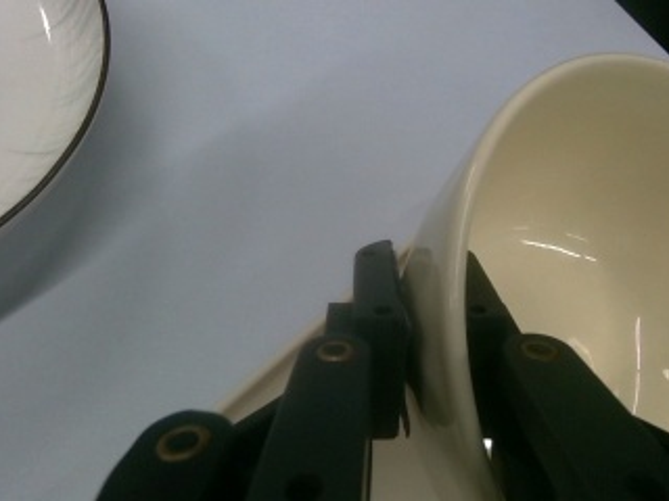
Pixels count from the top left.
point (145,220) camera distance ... 156 millimeters
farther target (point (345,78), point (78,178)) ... point (345,78)
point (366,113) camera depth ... 198 millimeters
